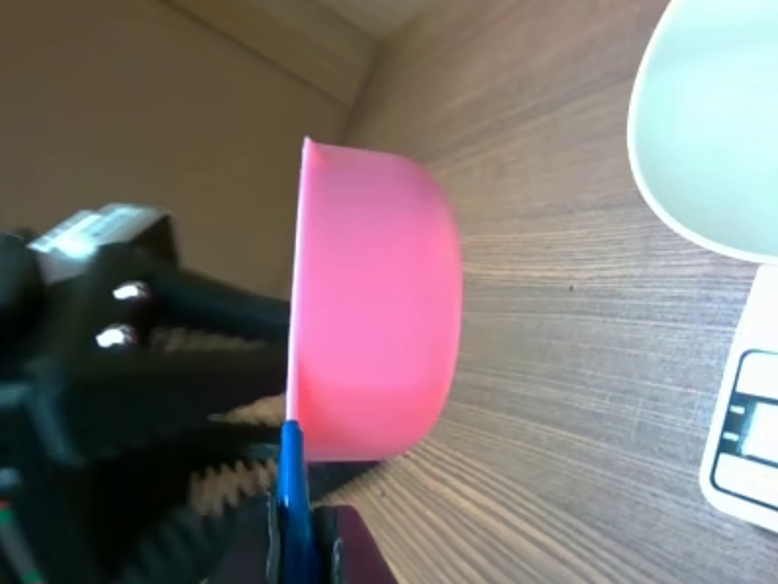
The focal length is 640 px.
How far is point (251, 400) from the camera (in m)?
0.145
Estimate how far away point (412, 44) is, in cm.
80.3
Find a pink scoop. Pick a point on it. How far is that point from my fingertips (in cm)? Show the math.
Where the fingertips would meet: at (303, 536), depth ≈ 9.5 cm
Pink scoop: at (379, 283), depth ≈ 11.1 cm
Forward = object depth − fingertip depth = 11.1 − 9.5 = 1.6 cm
Right of the fingertips ≈ 1.3 cm
Down from the fingertips ≈ -3.8 cm
Distance = √(forward² + right² + down²) = √(1.6² + 1.3² + (-3.8)²) = 4.3 cm
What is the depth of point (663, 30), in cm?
23.1
